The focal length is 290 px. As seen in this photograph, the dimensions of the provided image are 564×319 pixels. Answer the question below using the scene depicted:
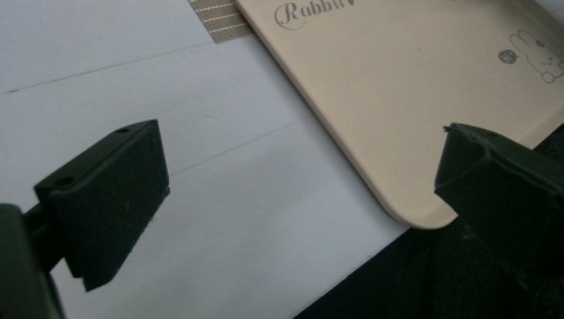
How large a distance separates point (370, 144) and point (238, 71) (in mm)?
116

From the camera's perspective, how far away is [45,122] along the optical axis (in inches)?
6.63

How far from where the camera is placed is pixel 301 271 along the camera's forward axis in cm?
16.8

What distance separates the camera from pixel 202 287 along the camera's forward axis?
15.2cm

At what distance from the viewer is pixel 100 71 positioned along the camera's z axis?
0.635 ft

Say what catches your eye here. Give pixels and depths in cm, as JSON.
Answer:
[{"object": "tray", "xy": [399, 100], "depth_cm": 24.7}]

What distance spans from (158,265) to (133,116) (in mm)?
95

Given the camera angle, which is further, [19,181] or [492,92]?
[492,92]

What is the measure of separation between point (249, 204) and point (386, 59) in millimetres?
190

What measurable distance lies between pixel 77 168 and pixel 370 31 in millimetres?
282

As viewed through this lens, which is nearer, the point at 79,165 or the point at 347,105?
the point at 79,165

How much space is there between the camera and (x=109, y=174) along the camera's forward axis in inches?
2.61

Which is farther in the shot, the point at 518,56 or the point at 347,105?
the point at 518,56

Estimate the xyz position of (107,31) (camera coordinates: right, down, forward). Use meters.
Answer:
(-0.127, -0.094, 0.209)

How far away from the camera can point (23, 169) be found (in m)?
0.15

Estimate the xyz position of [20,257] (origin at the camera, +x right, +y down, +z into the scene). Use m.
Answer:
(-0.042, 0.016, 0.046)

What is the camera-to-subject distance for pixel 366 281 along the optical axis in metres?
0.19

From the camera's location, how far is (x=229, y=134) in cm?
19.7
